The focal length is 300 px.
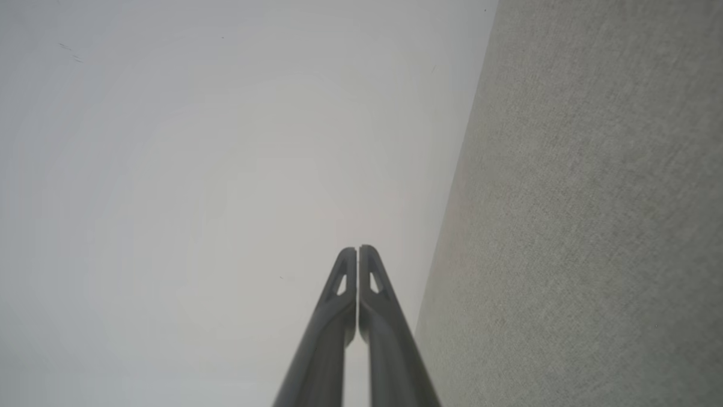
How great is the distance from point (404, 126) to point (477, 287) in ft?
1.04

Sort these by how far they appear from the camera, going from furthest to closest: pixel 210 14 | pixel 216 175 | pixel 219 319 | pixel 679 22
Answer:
1. pixel 219 319
2. pixel 216 175
3. pixel 210 14
4. pixel 679 22

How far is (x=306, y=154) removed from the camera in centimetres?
52.7

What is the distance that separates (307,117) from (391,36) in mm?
185

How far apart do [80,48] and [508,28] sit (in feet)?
1.95

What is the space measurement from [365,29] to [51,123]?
0.55 m

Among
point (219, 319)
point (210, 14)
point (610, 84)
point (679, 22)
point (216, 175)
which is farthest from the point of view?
point (219, 319)

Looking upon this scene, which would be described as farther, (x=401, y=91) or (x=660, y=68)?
(x=401, y=91)

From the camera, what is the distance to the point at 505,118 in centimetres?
26.2

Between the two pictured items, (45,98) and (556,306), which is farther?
(45,98)

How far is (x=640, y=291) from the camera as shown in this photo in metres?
0.14

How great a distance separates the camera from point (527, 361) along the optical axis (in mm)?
214

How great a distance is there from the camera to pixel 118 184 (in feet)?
1.71

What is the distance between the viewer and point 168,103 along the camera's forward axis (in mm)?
476

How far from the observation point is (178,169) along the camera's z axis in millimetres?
526

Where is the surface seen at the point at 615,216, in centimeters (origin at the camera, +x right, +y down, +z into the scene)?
(12.7, 0.7, 14.9)

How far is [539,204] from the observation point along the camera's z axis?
8.08 inches

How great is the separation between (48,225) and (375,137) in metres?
0.65

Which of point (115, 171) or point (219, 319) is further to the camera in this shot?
point (219, 319)

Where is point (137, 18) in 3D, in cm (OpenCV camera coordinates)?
(-33.2, -27.4, 41.6)

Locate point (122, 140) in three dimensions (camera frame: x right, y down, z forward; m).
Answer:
(-0.414, -0.110, 0.494)

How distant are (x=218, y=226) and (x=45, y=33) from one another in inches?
15.81

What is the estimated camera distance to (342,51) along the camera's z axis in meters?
0.47
